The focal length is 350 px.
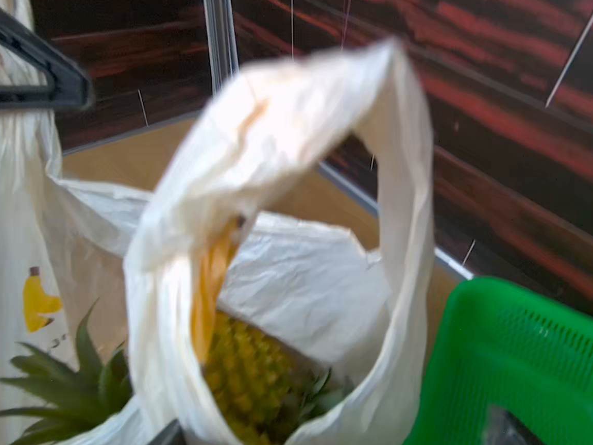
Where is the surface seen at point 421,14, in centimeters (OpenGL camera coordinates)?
(16.6, 25.3, -44.7)

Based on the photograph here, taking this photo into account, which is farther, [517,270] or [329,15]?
[329,15]

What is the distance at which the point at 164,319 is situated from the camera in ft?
0.29

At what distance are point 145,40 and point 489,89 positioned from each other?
2.222 feet

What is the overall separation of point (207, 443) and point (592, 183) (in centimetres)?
46.2

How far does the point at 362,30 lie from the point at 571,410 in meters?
0.56

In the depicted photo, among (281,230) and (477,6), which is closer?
(281,230)

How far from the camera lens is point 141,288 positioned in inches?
3.66

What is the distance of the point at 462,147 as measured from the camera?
473mm

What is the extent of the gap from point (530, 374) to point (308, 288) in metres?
0.36

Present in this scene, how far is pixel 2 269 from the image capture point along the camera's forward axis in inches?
8.01

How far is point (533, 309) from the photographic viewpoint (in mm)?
378

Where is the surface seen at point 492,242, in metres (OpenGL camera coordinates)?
(0.299, -0.028, -0.494)

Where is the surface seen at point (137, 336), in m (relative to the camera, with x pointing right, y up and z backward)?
(-0.041, -0.028, -0.095)

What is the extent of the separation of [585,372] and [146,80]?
0.91 meters

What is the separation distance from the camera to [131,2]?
71.4 centimetres

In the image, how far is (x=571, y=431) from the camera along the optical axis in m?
0.37

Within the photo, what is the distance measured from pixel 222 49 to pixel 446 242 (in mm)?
650

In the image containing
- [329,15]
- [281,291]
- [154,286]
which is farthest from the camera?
[329,15]

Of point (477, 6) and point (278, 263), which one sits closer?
point (278, 263)

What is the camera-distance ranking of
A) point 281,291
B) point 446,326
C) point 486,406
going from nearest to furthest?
point 281,291 < point 446,326 < point 486,406

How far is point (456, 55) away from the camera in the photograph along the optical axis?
431mm

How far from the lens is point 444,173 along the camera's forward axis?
1.688 ft
